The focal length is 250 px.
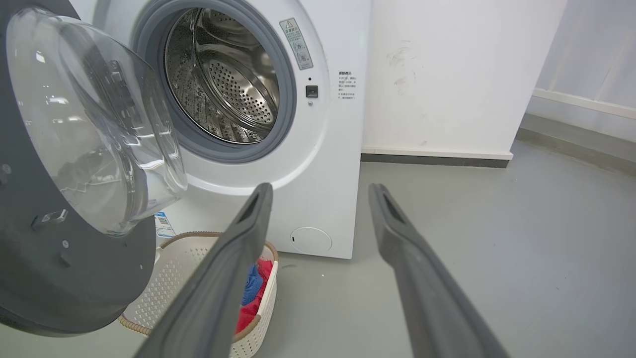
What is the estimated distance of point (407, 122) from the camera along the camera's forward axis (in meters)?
1.034

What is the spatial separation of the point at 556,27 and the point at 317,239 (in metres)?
1.058

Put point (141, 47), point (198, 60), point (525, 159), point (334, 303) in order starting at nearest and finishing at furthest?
point (141, 47), point (334, 303), point (198, 60), point (525, 159)

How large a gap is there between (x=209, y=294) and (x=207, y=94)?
92.3 cm

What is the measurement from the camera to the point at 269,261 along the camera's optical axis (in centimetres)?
58.7

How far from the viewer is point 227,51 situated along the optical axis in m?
0.792

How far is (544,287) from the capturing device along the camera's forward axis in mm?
612

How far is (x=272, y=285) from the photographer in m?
0.478

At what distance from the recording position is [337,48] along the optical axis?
0.391 m

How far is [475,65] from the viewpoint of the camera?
883 mm

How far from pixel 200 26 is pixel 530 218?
1259mm

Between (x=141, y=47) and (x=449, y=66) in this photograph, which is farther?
(x=449, y=66)

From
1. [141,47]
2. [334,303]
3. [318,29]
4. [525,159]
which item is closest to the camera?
[318,29]

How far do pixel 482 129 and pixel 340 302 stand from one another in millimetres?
902

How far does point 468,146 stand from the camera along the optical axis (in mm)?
1052

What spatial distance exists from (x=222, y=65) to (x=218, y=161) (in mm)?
423

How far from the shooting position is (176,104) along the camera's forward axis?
0.591 metres

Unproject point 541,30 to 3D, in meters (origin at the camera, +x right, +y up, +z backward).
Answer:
(0.770, 0.497, -0.792)

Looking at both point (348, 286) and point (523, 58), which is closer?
point (348, 286)

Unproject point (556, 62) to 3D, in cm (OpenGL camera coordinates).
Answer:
(122.5, 58.0, -118.7)

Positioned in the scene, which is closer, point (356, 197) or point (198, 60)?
point (356, 197)

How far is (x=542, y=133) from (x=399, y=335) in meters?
1.342

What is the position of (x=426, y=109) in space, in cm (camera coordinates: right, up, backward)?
(44.9, 27.2, -99.3)
